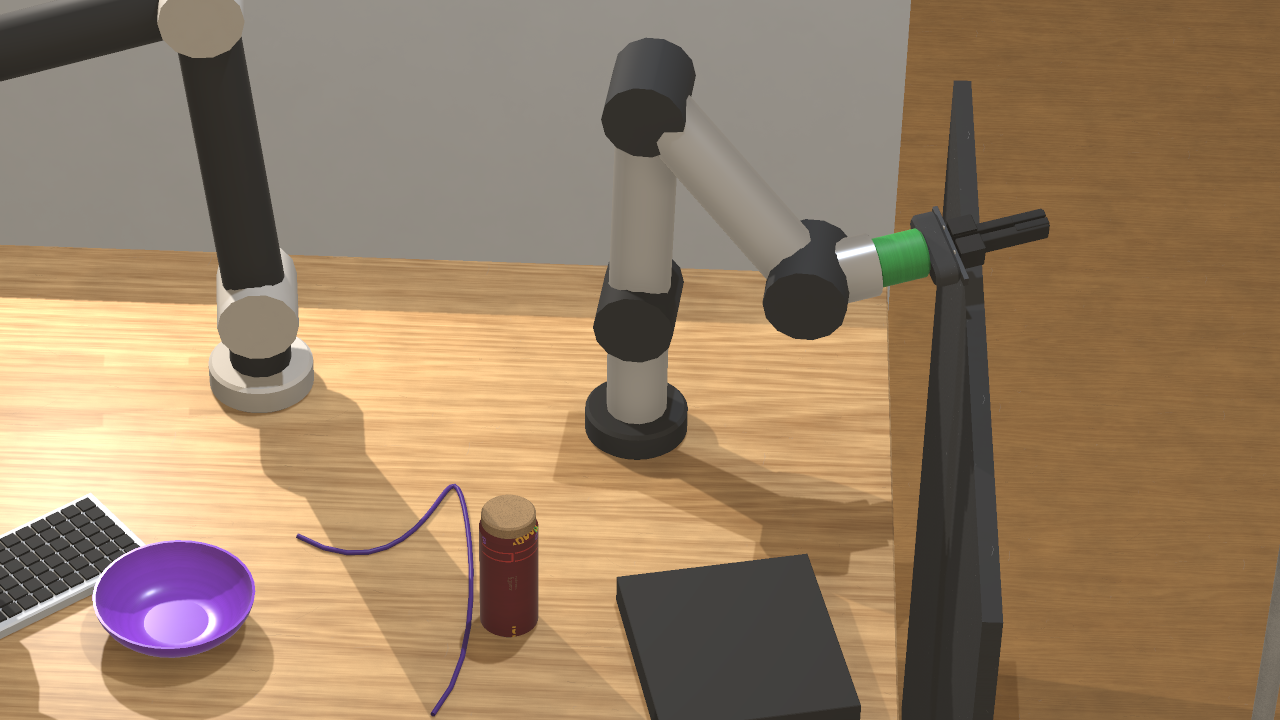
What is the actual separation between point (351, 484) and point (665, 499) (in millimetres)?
345

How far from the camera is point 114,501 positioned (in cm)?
416.0

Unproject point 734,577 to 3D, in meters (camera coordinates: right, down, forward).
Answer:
(0.100, 0.230, 4.029)

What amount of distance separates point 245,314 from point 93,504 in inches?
10.60

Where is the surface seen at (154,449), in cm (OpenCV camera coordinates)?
(-53.9, 9.9, 423.0)

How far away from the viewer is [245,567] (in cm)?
401.5

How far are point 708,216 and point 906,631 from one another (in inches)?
30.76

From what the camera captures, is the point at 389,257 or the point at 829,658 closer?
the point at 829,658

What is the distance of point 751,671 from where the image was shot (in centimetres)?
391.7

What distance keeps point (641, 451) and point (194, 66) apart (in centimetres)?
65.7

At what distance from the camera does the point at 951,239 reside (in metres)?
4.001

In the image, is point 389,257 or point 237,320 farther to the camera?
point 389,257

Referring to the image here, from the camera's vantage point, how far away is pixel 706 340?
14.433 feet

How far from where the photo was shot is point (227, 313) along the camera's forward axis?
4.198 metres

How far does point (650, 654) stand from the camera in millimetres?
3934

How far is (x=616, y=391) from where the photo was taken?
165.61 inches

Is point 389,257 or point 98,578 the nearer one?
point 98,578
